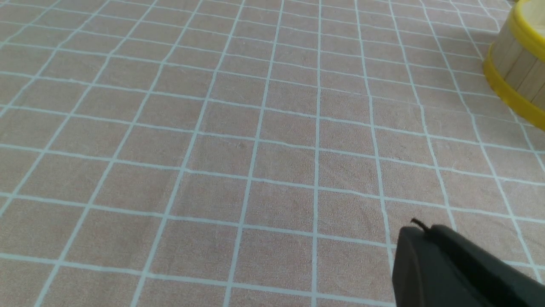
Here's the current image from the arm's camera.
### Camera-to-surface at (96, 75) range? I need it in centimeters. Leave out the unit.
34.4

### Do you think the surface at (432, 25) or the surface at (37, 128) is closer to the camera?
surface at (37, 128)

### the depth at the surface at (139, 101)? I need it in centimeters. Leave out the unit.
32.6

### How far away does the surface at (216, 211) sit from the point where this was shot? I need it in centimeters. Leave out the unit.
25.4

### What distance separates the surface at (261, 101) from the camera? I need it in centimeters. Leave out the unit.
34.9

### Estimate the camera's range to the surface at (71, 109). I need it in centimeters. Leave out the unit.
30.8

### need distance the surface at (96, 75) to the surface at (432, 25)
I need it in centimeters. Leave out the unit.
42.8

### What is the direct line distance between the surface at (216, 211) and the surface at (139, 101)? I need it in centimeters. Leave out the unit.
13.4

